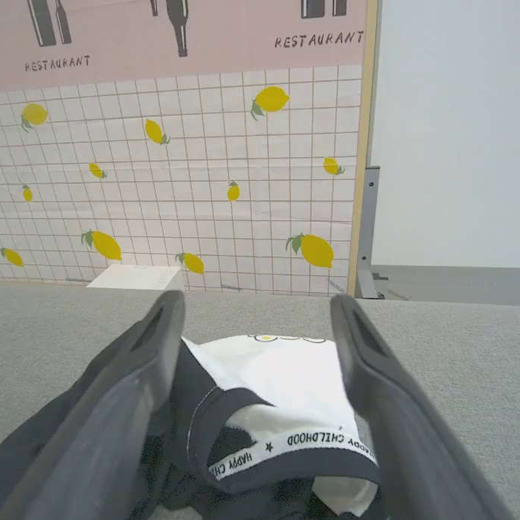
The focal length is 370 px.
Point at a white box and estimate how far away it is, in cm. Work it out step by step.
Position in the image: (125, 276)
Edges: (98, 275), (183, 279)
Apparent span = √((183 - 98)² + (279 - 275)²) = 85 px
Actual span ≈ 23.9 cm
Depth = focal length × actual span / apparent span = 370 × 23.9 / 85 = 104.0 cm
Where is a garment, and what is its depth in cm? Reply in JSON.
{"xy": [255, 456], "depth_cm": 20.8}
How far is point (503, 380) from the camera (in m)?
0.302
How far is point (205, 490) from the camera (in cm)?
22.8
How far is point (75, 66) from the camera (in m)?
0.848
